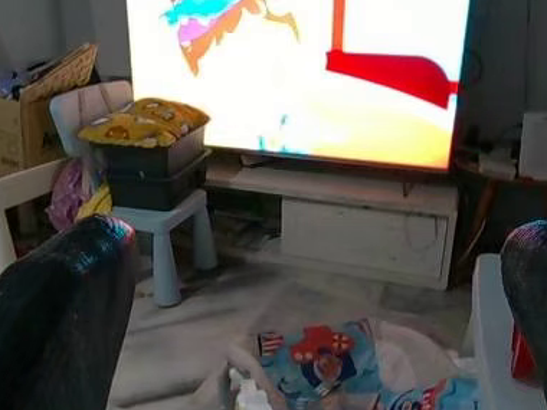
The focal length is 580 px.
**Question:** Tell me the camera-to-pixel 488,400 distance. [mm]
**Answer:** 736

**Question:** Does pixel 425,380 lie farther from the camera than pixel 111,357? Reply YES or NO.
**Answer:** YES

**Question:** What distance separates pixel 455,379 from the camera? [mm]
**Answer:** 1002

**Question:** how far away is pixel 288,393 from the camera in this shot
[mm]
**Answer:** 1197

